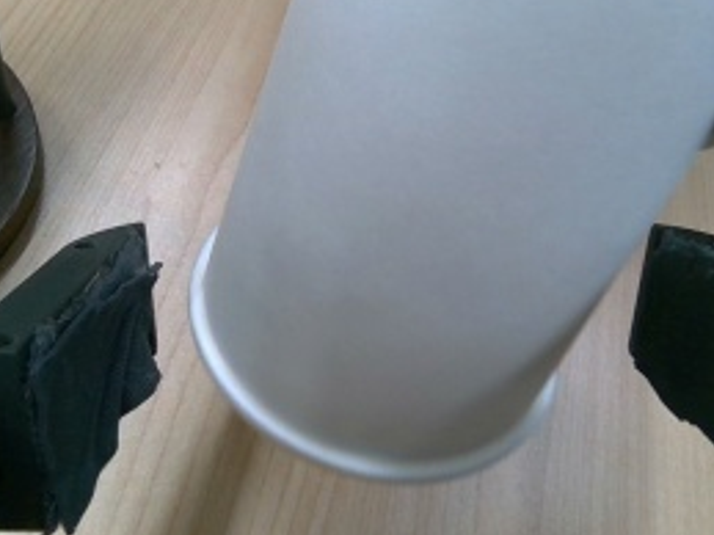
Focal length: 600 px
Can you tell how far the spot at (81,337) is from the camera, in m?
0.071
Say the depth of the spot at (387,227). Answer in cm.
7.6
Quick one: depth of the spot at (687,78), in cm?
6.5
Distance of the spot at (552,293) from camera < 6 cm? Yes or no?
no
